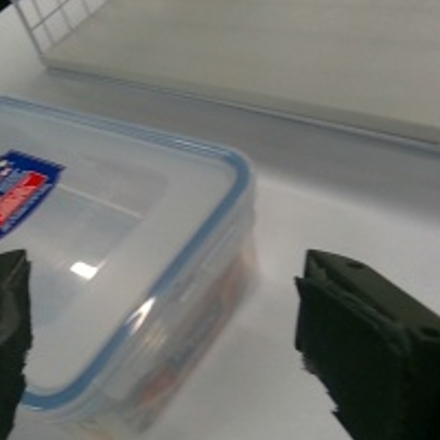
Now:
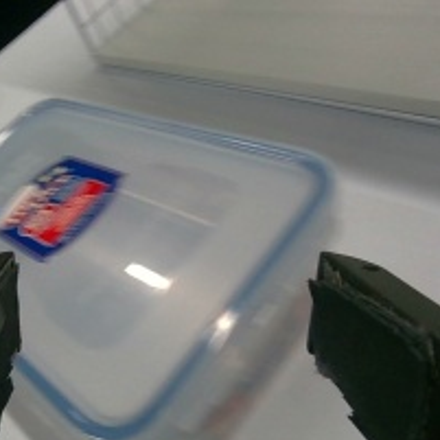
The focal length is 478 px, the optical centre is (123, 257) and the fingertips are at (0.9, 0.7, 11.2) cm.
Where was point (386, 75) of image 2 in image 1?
[308, 85]
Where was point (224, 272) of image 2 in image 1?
[151, 258]
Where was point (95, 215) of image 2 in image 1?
[34, 205]
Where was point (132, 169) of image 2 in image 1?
[71, 163]
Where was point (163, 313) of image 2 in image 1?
[93, 296]
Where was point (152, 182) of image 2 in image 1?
[87, 177]
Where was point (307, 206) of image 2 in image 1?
[226, 197]
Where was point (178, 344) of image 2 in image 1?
[108, 323]
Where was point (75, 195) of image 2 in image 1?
[17, 187]
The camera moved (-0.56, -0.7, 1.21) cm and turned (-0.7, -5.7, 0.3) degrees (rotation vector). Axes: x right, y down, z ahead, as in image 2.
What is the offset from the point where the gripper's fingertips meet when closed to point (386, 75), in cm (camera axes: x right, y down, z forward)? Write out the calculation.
In image 1: (308, 85)
Lens distortion: small
Corrected for the turn = (308, 85) rotated by (0.7, 5.7, -0.3) degrees = (365, 69)
Parallax in x = 365 - 386 = -21 px
Pixels from centre = 365 - 123 = 242 px
Depth = (focal length * move right - pixels from centre * move ahead) / parallax = (478 * (-0.56) - 242 * 1.21) / (-21) = (-267.68 - 292.82) / (-21) = -560.5 / (-21) = 26.7 cm
Right of the camera ≈ 14.8 cm
Down from the camera ≈ -10.3 cm
From the fingertips = (right, down, depth) - fingertips = (14.8, -10.3, 26.7) - (0.9, 0.7, 11.2) = (13.9, -11.0, 15.5) cm
Would the fingertips close on that exact spot? no
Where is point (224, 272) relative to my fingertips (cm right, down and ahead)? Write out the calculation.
In image 1: (151, 258)
Lens distortion: small
Corrected for the turn = (151, 258) rotated by (0.7, 5.7, -0.3) degrees = (199, 252)
Parallax in x = 199 - 224 = -25 px
Pixels from centre = 199 - 123 = 76 px
Depth = (focal length * move right - pixels from centre * move ahead) / parallax = (478 * (-0.56) - 76 * 1.21) / (-25) = (-267.68 - 91.96) / (-25) = -359.64 / (-25) = 14.4 cm
Right of the camera = (x - centre x) * depth / focal length = (224 - 123) * 14.4 / 478 = 3.0 cm
Down from the camera = (y - centre y) * depth / focal length = (272 - 257) * 14.4 / 478 = 0.5 cm
From the fingertips = (right, down, depth) - fingertips = (3.0, 0.5, 14.4) - (0.9, 0.7, 11.2) = (2.1, -0.2, 3.2) cm
Would the fingertips close on that exact spot? no
